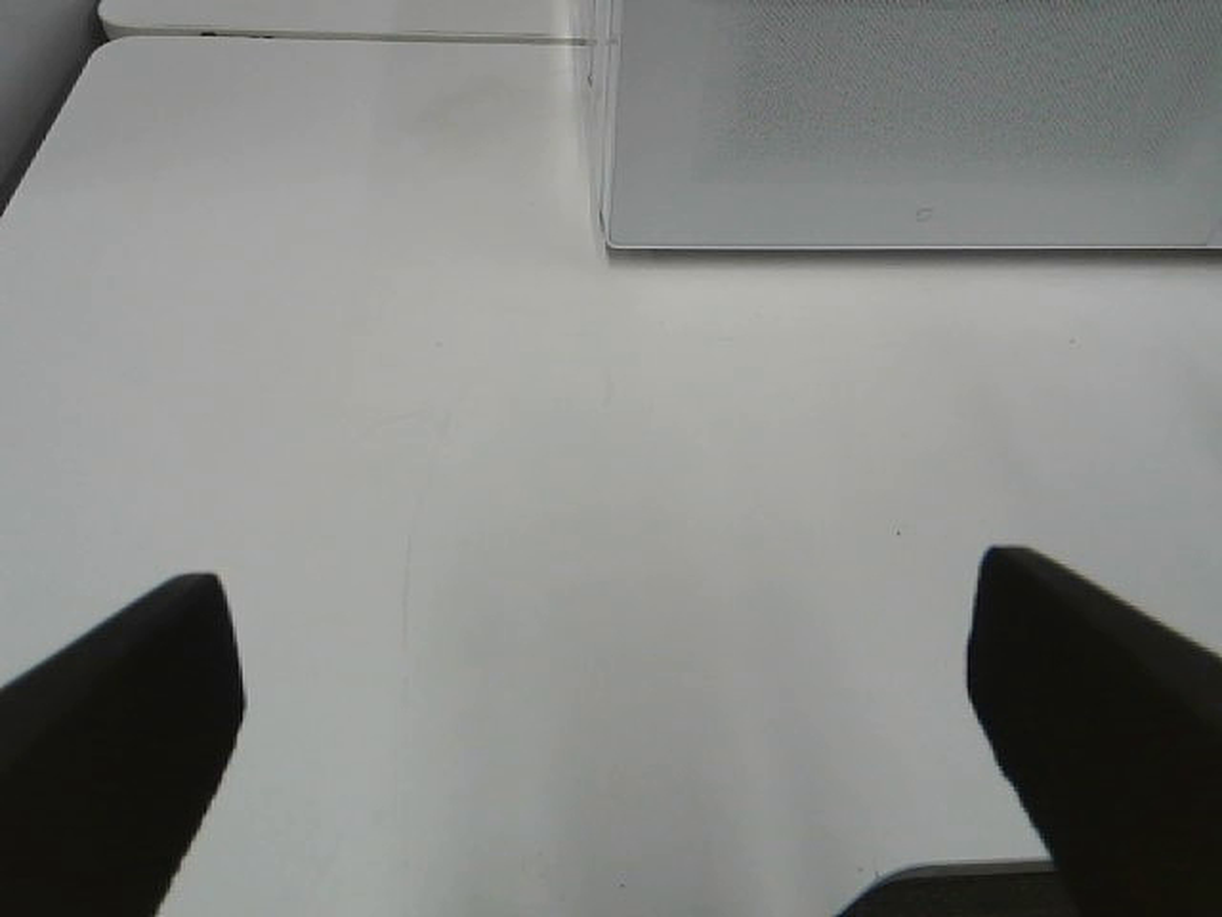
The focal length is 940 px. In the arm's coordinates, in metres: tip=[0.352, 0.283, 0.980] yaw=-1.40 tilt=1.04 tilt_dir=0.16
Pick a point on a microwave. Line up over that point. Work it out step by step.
Microwave: pixel (753, 123)
Where the gripper would land: below the picture
Offset right in the picture ~ 0.079 m
Offset up in the picture ~ 0.360 m
Picture right, in the arm's axes = (cos(yaw), sin(yaw)) = (cos(-1.40), sin(-1.40)) = (0.170, -0.985)
Picture up, in the arm's axes = (-sin(yaw), cos(yaw)) = (0.985, 0.170)
Move = offset right * picture right + offset up * picture up = 0.079 * (0.170, -0.985) + 0.360 * (0.985, 0.170) = (0.368, -0.017) m
New position = tip + move = (0.352, 0.283) + (0.368, -0.017) = (0.720, 0.266) m
Distance to move = sqrt(0.368**2 + (-0.017)**2) = 0.368 m
Lined up already (within 0.02 m)? 0.368 >= 0.02, so no
